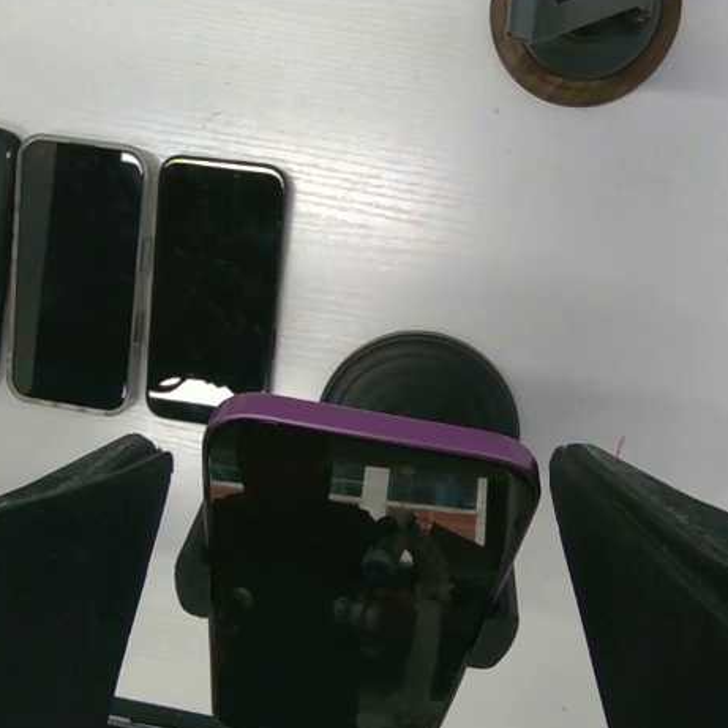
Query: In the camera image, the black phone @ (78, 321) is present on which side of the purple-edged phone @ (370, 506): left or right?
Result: left
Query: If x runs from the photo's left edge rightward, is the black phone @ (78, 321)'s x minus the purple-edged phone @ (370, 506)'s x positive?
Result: no
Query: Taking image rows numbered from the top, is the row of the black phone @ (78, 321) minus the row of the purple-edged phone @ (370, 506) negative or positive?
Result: negative
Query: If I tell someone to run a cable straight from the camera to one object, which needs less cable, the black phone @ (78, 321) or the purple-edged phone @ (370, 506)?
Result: the purple-edged phone
